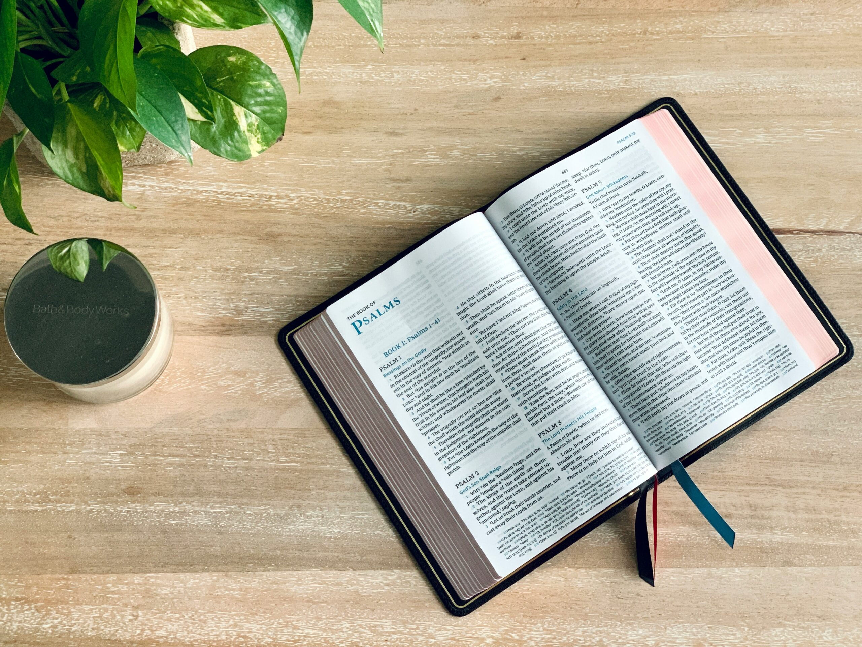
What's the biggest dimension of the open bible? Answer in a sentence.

The physical length of the open bible comes to roughly 0.33 m.

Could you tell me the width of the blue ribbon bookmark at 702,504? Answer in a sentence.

Edge to edge, the blue ribbon bookmark at 702,504 spans 0.01 m.

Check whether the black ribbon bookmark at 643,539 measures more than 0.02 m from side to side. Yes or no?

no

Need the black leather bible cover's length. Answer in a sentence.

The longest visible dimension of the black leather bible cover is 0.34 m.

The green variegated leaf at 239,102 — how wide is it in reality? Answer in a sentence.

To grasp the green variegated leaf at 239,102, the gripper must open about 0.07 m.

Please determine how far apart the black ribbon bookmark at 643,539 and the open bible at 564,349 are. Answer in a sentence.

The open bible at 564,349 lies at a distance from the black ribbon bookmark at 643,539 of about 0.14 m.

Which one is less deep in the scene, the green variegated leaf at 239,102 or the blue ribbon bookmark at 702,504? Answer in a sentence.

Of the green variegated leaf at 239,102 and the blue ribbon bookmark at 702,504, the lower depth value goes to the green variegated leaf.

